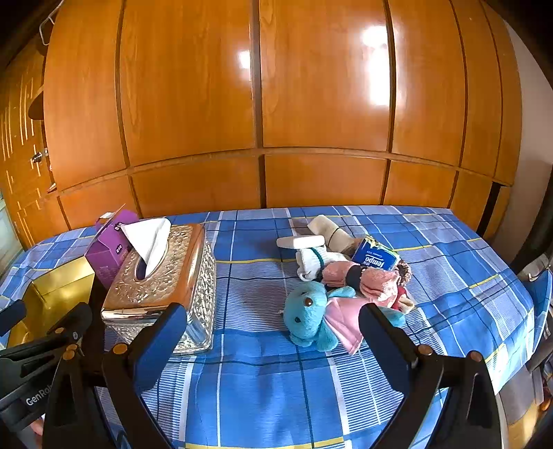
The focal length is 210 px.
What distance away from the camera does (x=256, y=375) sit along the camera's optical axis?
0.207m

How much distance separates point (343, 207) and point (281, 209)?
18.2cm

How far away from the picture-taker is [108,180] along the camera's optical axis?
0.490m

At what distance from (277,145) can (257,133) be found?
6.1cm

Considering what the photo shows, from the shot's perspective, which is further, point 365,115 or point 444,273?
point 365,115

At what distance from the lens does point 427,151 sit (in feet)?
1.721

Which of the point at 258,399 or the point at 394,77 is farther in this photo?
the point at 394,77

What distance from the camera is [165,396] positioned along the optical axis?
0.566 feet

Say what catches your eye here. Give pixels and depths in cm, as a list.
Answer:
- teal plush bear (308, 310): 21.9 cm
- orange wooden wardrobe (310, 103): 44.7 cm

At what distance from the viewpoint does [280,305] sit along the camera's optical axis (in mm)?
305

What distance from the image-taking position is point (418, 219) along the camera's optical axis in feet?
1.730

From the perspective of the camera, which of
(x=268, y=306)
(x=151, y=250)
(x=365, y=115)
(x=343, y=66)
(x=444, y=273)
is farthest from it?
(x=365, y=115)

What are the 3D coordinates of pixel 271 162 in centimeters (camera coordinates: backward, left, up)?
(-53.1, 0.1, 20.5)

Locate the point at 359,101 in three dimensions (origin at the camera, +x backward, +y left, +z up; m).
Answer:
(-0.443, -0.235, 0.374)

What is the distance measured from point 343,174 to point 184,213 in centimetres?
47.3

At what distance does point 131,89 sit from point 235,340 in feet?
2.050

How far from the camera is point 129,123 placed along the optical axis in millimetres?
413

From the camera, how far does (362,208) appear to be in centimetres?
57.3
